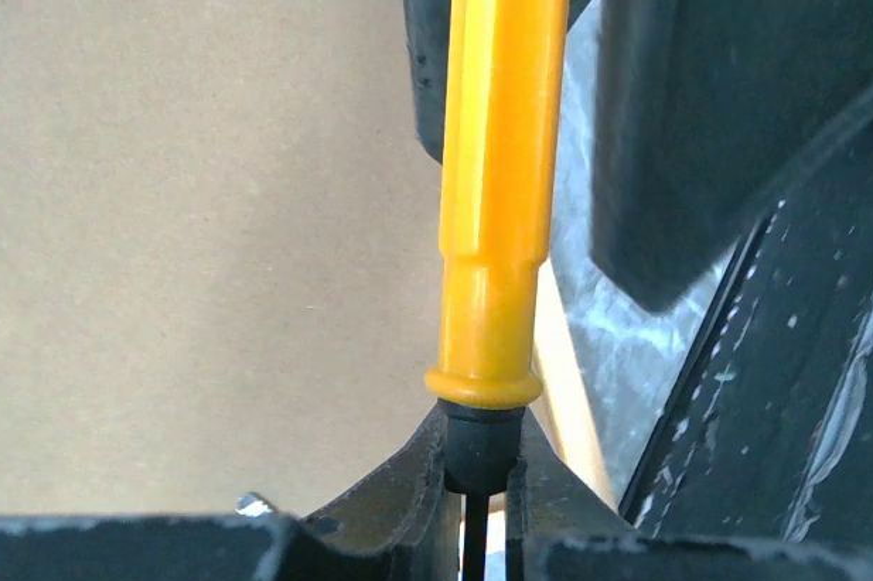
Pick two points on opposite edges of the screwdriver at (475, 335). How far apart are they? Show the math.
Physical span ~ 1.4 cm
Edges: (440, 333), (532, 340)
Span in pixels = sqrt((532 - 440)**2 + (340 - 333)**2) = 92 px
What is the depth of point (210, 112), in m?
0.259
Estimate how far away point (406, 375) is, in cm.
25.0
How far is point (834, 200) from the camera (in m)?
0.298
